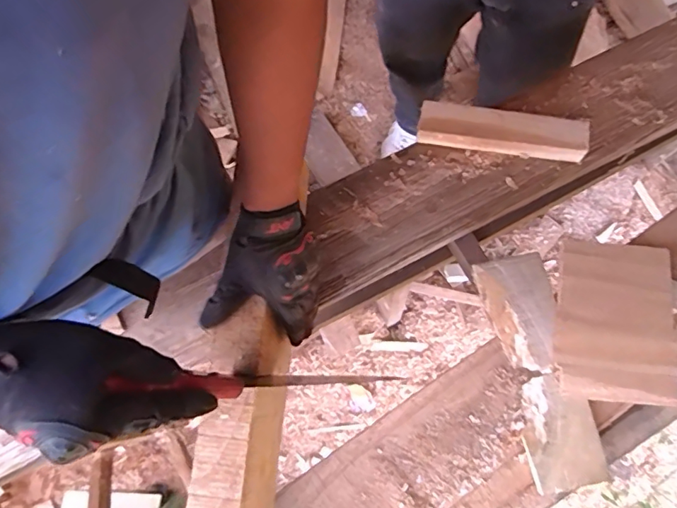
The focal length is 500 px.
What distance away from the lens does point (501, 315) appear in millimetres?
637

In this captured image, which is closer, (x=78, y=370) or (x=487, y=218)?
(x=78, y=370)

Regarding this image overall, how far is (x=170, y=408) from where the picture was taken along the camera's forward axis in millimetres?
392

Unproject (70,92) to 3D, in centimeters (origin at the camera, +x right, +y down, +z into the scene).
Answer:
(-11.1, -6.7, 21.9)

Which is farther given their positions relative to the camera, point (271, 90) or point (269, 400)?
point (269, 400)

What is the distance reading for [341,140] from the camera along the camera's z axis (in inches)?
54.50

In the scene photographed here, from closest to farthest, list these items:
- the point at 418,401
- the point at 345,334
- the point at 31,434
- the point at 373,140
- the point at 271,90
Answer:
the point at 31,434
the point at 271,90
the point at 418,401
the point at 345,334
the point at 373,140

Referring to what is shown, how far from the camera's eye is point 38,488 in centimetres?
125.6

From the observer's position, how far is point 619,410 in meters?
0.603

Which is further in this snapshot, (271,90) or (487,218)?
(487,218)

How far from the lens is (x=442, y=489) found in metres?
0.609

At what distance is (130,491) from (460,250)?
1.092m

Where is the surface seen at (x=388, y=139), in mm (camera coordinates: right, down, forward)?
(144, -324, 1414)

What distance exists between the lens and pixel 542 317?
62.1 centimetres

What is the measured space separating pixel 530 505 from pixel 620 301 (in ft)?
0.932

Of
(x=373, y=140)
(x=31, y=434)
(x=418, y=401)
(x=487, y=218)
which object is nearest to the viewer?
(x=31, y=434)

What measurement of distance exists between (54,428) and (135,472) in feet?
3.649

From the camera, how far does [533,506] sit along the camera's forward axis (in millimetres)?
617

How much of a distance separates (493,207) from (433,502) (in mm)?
398

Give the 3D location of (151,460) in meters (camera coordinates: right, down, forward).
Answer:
(-0.474, 0.528, 1.325)

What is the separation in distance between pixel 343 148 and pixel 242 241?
906 mm

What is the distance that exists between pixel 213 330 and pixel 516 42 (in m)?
0.660

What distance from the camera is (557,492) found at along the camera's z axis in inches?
23.23
